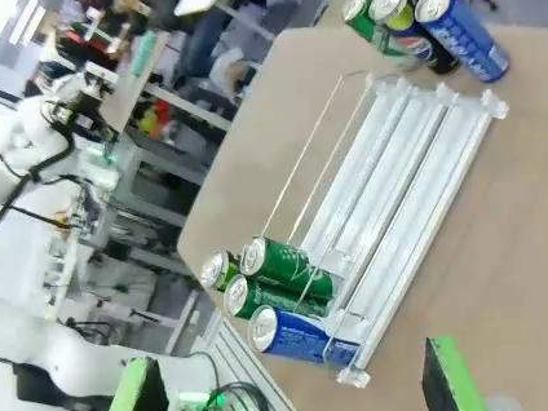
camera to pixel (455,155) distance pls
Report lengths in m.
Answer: 0.530 meters
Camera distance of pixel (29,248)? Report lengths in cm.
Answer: 274.9 centimeters
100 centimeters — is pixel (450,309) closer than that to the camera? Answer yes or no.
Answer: yes
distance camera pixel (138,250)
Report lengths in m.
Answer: 2.631 meters
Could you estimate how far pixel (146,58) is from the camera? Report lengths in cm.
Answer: 229.0 centimeters
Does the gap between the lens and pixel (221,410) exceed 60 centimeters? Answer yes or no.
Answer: yes
